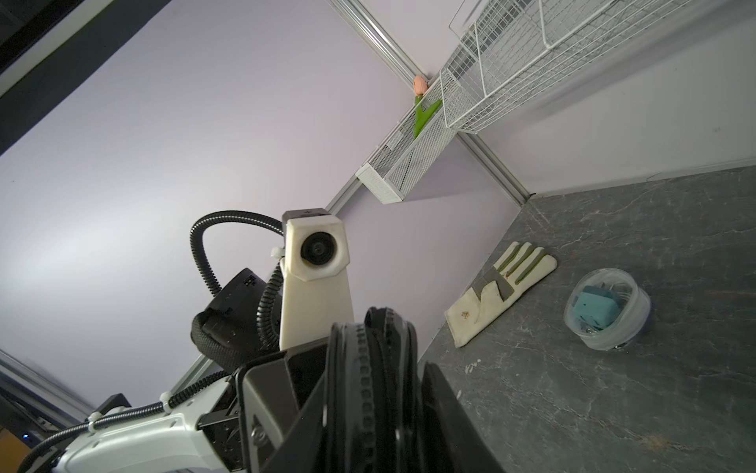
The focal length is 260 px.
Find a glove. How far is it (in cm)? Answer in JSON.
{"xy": [523, 265], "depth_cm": 55.4}
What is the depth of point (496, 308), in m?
0.541
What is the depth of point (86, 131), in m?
0.561
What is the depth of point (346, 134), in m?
0.676
